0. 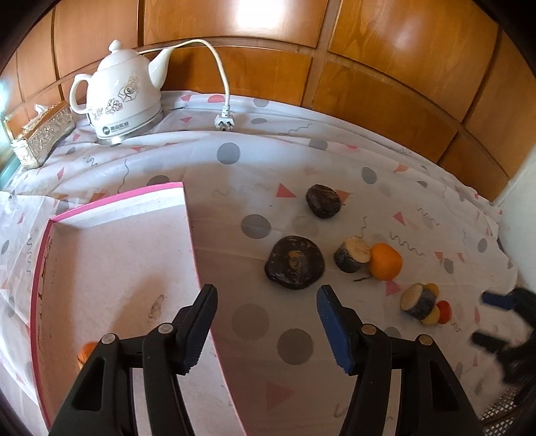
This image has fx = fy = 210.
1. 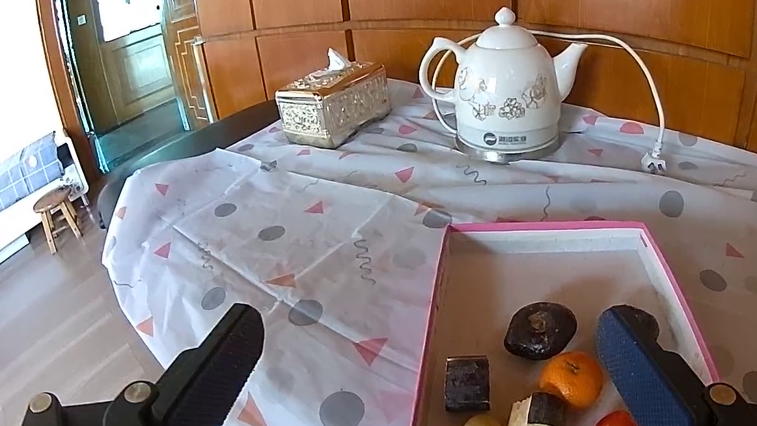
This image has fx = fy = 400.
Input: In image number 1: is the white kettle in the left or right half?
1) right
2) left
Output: 1
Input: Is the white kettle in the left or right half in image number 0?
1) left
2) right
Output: 1
